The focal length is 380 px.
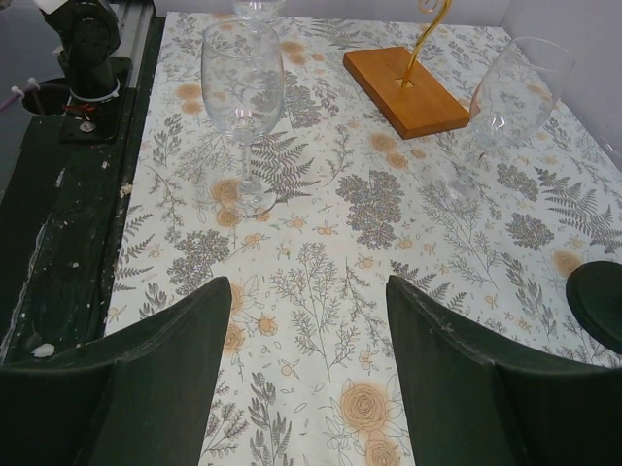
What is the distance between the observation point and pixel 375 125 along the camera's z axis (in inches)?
22.82

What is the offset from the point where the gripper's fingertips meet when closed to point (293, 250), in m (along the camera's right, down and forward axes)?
(-0.019, -0.004, 0.283)

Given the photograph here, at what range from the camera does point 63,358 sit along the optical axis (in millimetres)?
72

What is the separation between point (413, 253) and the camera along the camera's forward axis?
447 mm

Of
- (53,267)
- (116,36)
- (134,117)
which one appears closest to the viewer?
(53,267)

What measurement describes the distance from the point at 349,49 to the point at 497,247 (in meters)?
0.462

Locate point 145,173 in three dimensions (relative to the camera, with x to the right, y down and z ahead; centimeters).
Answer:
(-20.9, -8.0, 47.8)

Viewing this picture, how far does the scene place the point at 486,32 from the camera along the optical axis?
80.8 centimetres

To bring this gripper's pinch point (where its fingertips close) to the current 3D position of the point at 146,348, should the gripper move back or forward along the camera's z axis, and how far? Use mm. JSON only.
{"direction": "back", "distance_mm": 70}

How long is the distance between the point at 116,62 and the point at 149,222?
13.07 inches

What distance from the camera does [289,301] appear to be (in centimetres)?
39.5

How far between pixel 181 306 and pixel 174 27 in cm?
73.7

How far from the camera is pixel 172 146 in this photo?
51.0cm

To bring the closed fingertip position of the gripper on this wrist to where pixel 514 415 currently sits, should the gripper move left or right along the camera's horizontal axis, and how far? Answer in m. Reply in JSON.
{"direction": "right", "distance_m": 0.032}

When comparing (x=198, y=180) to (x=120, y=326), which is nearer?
(x=120, y=326)

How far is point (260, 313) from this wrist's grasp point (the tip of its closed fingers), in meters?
0.248

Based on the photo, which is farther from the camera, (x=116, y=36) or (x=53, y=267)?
(x=116, y=36)

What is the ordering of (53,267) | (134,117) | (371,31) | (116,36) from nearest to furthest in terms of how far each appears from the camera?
(53,267), (116,36), (134,117), (371,31)

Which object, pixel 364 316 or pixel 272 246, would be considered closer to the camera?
pixel 364 316

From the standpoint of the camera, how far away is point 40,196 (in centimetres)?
44.0

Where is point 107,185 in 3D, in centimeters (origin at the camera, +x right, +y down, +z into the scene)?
(-25.1, -6.3, 46.6)

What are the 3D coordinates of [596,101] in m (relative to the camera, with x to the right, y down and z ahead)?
(0.477, -0.228, 0.632)

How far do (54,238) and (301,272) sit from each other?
27.2 cm

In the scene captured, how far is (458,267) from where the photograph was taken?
0.443 m

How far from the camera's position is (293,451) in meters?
0.316

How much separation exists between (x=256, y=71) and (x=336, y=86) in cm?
33.4
